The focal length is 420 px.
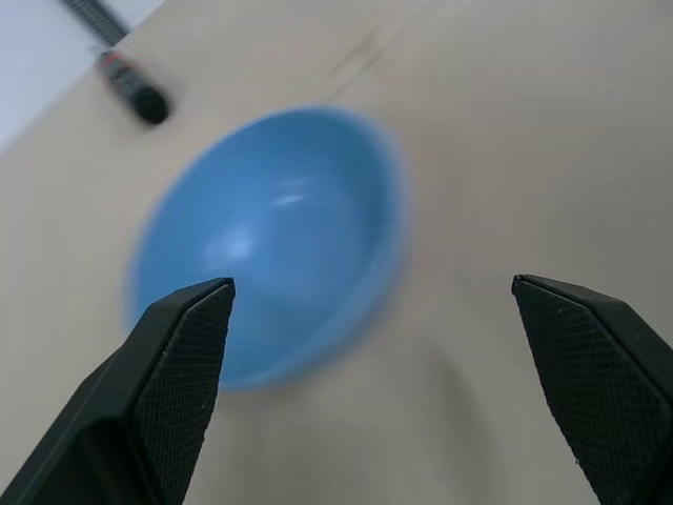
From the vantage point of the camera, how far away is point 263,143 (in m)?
0.23

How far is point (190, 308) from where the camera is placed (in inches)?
3.02

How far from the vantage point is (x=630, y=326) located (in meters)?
0.07

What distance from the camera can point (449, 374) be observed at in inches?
6.35

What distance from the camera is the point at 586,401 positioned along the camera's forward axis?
0.07 metres

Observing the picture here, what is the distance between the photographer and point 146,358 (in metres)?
0.06

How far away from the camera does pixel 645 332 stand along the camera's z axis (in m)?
0.07

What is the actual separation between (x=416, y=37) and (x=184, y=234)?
21.2cm

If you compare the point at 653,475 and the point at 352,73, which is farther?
the point at 352,73

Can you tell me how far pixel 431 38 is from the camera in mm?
287

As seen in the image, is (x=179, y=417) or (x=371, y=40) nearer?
(x=179, y=417)

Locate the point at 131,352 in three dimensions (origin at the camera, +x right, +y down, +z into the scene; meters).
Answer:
(-0.032, 0.015, 0.064)

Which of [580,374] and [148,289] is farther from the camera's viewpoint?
[148,289]

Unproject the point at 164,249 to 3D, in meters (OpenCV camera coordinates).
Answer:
(-0.092, -0.002, 0.218)

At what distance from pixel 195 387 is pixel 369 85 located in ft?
0.86

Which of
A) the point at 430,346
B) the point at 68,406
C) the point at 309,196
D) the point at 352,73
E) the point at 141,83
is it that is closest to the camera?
the point at 68,406

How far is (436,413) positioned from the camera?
15.6cm

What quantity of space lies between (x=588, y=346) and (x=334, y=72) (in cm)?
29.6

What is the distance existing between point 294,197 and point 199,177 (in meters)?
0.06

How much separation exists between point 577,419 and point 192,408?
0.07 metres

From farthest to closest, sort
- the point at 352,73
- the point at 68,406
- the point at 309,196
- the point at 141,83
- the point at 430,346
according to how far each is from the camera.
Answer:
1. the point at 141,83
2. the point at 352,73
3. the point at 309,196
4. the point at 430,346
5. the point at 68,406

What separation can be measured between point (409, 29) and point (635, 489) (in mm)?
314

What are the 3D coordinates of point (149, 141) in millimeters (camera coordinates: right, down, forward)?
(-187, -112, 407)
